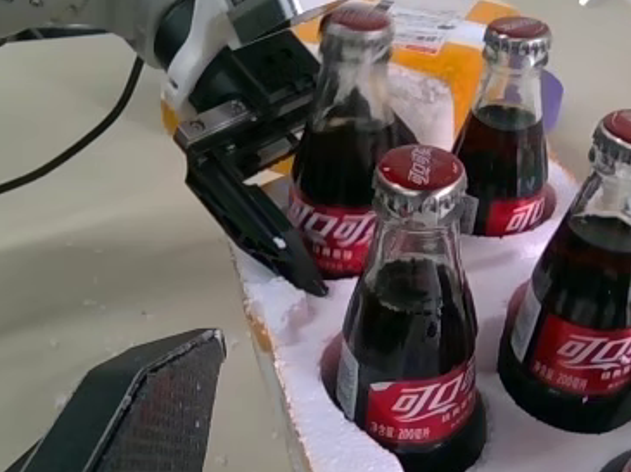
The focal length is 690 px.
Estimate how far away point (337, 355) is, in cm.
26.8
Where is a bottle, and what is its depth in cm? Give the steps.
Location: (578, 332)
Endpoints: (567, 428), (606, 116)
Apparent size = sqrt((606 - 567)^2 + (428 - 116)^2) = 314 px
Real size: about 11.9 cm
Distance = focal length * real size / apparent size = 690 * 11.9 / 314 = 26.1 cm
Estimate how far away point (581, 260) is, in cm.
24.3
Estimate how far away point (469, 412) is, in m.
0.258
